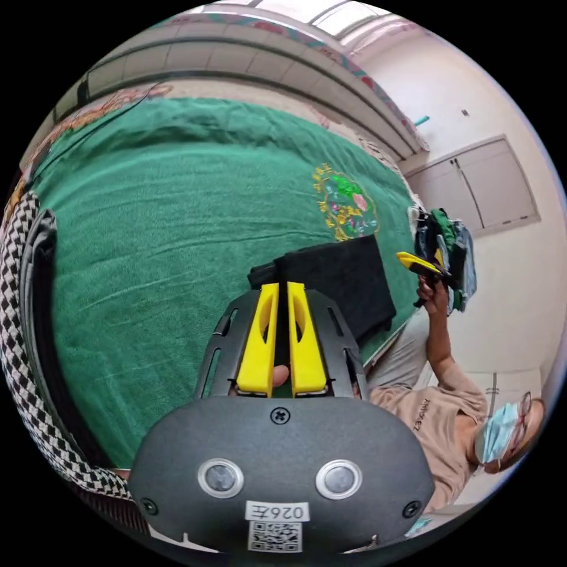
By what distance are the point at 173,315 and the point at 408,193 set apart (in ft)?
4.608

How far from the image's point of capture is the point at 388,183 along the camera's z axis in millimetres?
672

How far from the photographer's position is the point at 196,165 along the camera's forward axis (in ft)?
0.790

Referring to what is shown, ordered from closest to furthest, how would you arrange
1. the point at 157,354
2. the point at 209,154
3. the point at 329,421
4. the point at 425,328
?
the point at 329,421, the point at 157,354, the point at 209,154, the point at 425,328

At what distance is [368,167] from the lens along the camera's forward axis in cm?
57.0

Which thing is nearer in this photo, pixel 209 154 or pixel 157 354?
pixel 157 354

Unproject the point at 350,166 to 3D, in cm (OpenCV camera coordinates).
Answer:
(24.5, -45.8, 49.7)

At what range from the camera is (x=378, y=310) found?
1.303 feet

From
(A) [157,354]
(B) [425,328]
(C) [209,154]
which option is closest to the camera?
(A) [157,354]

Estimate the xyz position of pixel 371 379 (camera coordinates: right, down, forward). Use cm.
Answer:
(35.9, 38.3, 57.9)

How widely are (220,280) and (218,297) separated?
0.087ft

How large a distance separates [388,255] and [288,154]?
1.521 feet

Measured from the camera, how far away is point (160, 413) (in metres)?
0.165

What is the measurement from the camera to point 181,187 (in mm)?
223

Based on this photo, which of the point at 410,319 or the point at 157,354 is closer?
the point at 157,354

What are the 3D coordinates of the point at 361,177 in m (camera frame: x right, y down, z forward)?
(0.297, -0.434, 0.526)

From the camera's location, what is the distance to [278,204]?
31.3 centimetres

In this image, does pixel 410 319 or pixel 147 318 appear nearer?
pixel 147 318

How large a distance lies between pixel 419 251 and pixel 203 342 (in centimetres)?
101.1

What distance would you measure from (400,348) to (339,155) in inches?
30.13

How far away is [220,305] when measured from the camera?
0.786 feet

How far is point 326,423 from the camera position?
0.146 feet

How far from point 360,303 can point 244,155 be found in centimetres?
43.5
